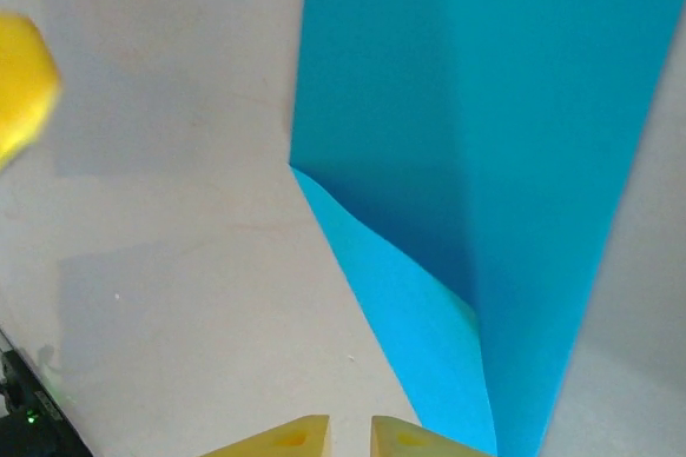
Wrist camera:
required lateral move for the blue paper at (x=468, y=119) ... right
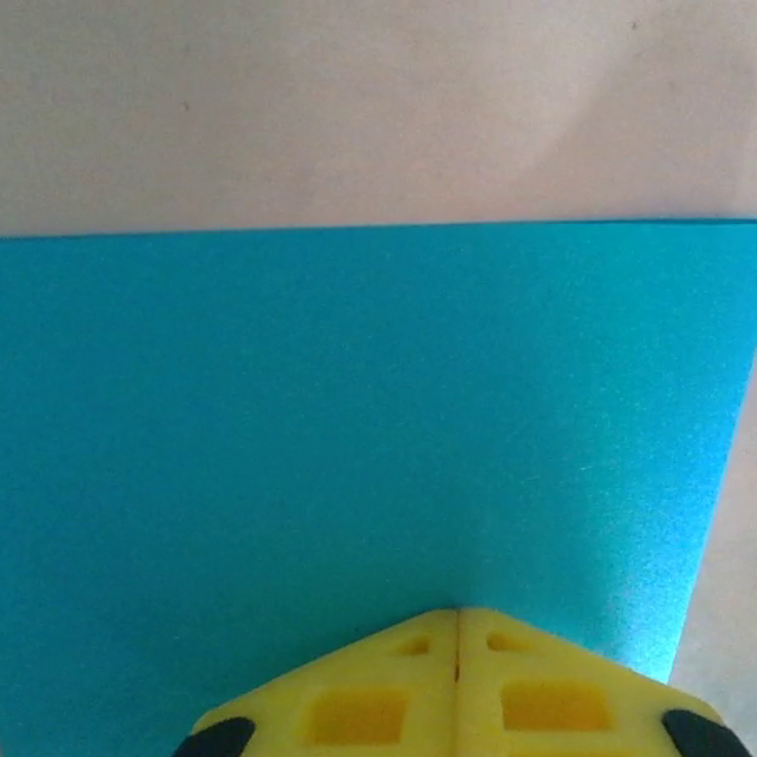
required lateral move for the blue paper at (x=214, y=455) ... left
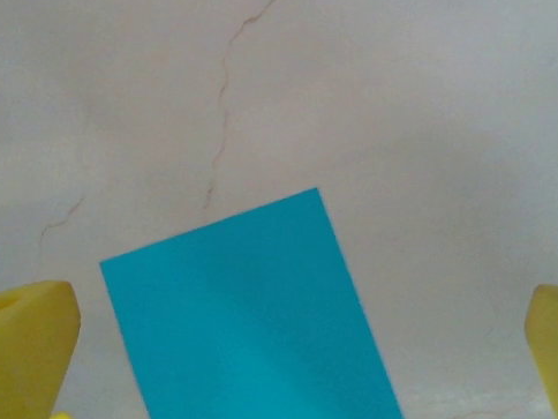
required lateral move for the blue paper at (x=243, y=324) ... left
